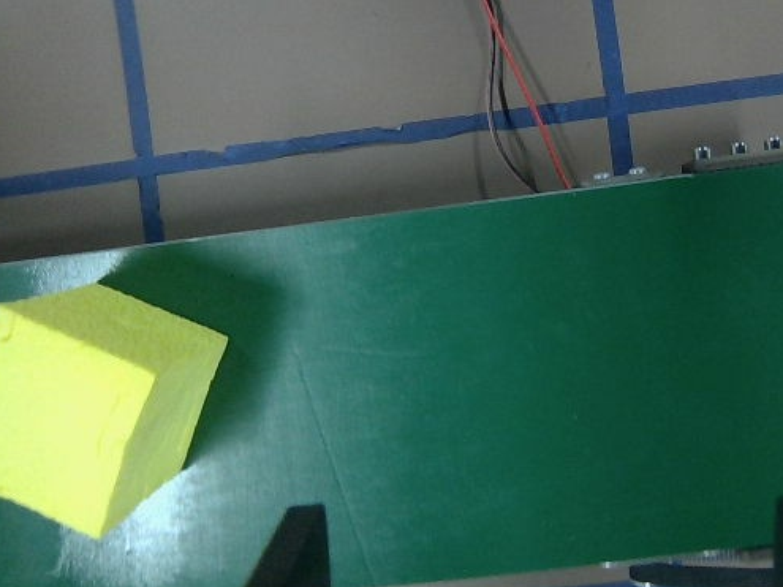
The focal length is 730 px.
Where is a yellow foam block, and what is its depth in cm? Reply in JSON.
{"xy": [97, 378], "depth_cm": 25.2}
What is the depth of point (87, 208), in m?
0.362
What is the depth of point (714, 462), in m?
0.285
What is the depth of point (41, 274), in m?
0.295
